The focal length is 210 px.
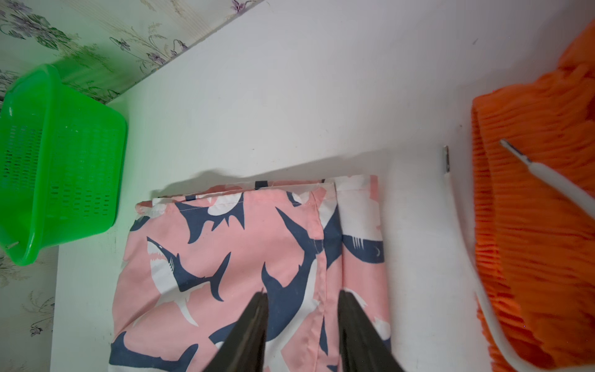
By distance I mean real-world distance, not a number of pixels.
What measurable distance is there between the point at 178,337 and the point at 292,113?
0.247 metres

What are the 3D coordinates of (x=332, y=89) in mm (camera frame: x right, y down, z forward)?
(31, -80, 186)

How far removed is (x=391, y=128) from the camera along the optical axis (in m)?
0.159

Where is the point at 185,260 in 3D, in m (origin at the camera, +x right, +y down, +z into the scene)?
(-0.130, 0.081, 0.240)

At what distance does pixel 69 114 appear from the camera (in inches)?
11.71

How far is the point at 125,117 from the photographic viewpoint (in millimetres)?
383

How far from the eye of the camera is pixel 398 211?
0.151 m

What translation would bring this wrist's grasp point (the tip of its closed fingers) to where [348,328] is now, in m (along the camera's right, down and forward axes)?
(0.019, 0.003, -0.012)

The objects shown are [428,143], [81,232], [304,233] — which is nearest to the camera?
[428,143]

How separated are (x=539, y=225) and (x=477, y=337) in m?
0.074

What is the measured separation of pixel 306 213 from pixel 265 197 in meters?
0.043

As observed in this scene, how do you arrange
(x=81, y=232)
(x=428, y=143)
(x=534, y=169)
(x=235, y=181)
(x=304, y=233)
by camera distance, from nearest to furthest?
(x=534, y=169)
(x=428, y=143)
(x=304, y=233)
(x=235, y=181)
(x=81, y=232)

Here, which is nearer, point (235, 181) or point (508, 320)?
point (508, 320)

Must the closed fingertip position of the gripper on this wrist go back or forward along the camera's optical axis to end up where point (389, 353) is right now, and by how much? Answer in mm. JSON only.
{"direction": "back", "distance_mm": 33}

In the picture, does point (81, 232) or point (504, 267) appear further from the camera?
point (81, 232)

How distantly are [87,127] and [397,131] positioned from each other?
431 mm

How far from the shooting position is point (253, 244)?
20.0 cm

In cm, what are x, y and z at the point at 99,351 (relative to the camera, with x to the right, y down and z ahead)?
(-33.3, 26.0, 34.9)

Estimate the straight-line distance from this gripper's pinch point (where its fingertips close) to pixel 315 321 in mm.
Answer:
77

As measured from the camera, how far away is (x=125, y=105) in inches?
15.29

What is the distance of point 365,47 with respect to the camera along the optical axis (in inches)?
6.92

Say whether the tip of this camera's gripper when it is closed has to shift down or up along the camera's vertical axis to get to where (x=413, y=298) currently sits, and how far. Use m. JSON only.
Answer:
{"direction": "down", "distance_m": 0.022}

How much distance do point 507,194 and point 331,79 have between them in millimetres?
146

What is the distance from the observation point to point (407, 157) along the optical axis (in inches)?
5.98

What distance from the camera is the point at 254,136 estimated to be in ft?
0.737

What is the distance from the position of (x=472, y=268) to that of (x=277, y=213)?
0.141 m

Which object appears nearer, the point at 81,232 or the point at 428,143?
the point at 428,143
